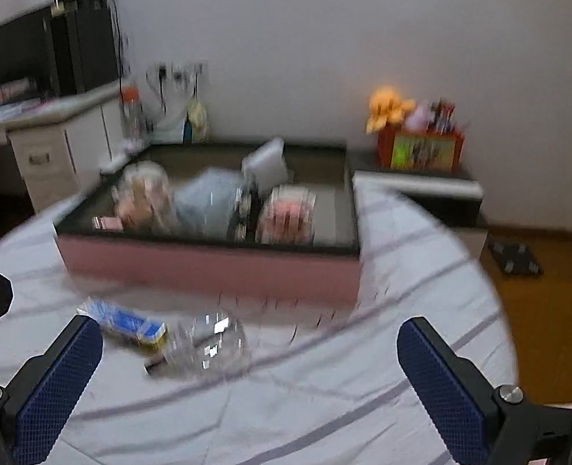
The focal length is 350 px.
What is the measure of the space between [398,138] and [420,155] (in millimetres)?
115

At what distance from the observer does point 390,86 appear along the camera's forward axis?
4.344ft

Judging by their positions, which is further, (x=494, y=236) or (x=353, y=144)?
(x=494, y=236)

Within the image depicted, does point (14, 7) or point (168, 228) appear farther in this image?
point (14, 7)

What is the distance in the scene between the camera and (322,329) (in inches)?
10.24

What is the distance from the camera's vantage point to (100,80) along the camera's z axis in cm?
120.7

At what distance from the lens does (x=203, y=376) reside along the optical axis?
0.221 m

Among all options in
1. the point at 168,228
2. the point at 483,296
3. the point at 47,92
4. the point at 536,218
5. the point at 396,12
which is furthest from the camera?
the point at 536,218

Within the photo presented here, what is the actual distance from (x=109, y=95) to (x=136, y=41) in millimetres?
305

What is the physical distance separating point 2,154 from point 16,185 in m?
0.236

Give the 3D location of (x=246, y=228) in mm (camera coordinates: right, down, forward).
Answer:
(-34, -3, 311)

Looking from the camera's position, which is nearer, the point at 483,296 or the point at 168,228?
the point at 483,296

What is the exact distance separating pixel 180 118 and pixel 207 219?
1.310m

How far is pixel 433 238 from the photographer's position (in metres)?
0.360

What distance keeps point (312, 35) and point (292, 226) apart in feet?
3.984

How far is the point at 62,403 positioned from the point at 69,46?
140.8cm

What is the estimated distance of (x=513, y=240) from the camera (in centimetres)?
156.8

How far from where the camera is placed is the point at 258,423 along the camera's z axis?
0.632 feet

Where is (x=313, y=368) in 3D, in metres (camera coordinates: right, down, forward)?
(0.020, 0.093, 0.229)

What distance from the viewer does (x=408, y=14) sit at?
1.149 meters

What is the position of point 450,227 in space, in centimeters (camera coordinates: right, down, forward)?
(59.1, -1.5, 117.5)

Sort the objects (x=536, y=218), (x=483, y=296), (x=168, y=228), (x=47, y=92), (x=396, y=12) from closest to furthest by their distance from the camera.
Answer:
1. (x=483, y=296)
2. (x=168, y=228)
3. (x=396, y=12)
4. (x=47, y=92)
5. (x=536, y=218)

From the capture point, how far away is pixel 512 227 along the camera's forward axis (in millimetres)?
1573
